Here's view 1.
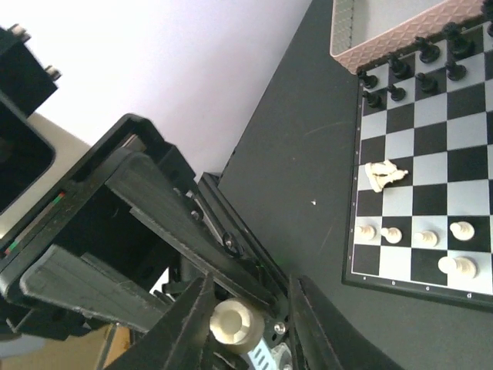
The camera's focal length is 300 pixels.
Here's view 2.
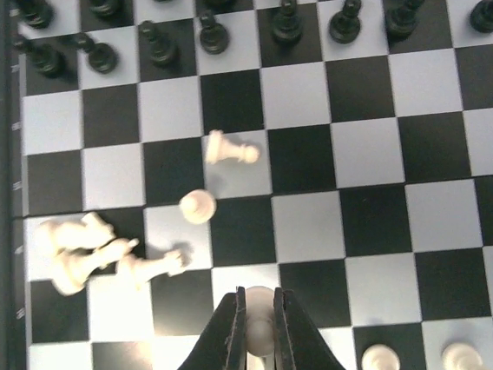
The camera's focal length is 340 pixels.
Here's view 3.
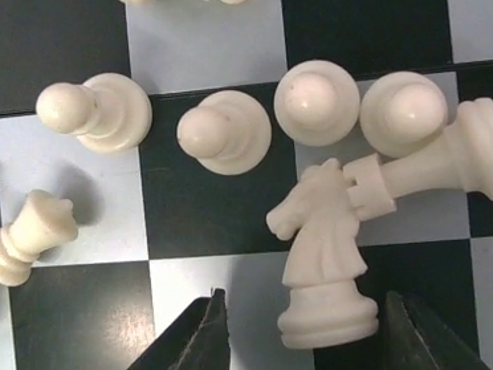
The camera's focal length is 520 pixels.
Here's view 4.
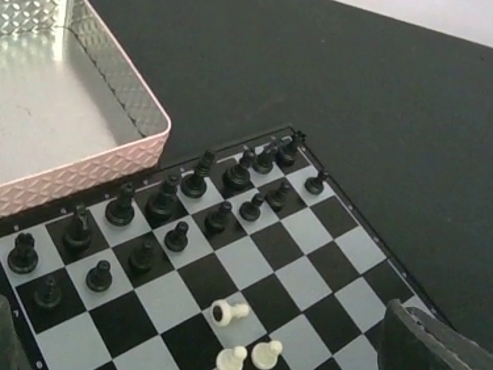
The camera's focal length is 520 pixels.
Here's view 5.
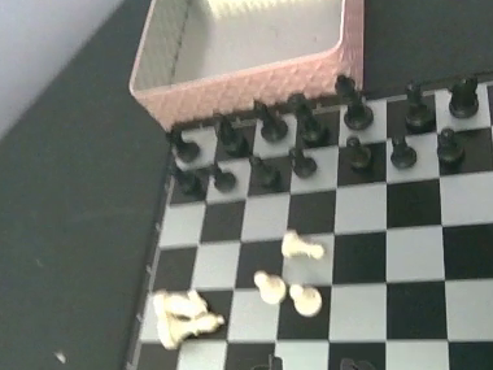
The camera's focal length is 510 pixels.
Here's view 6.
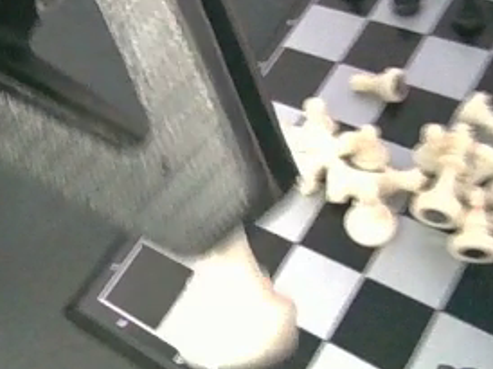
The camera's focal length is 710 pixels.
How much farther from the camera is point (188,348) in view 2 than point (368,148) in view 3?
6.4 cm
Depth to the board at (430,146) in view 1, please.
approximately 30.3 cm
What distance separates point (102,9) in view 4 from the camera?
approximately 48.4 cm
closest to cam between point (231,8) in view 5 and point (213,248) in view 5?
point (213,248) in view 5
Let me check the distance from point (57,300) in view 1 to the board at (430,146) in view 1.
approximately 33.4 cm
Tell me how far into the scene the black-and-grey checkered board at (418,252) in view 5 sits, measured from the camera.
approximately 27.3 cm
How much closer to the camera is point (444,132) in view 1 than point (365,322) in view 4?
7.2 cm
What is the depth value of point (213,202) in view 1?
approximately 63.8 cm
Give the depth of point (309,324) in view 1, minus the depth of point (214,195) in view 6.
-2.5 cm
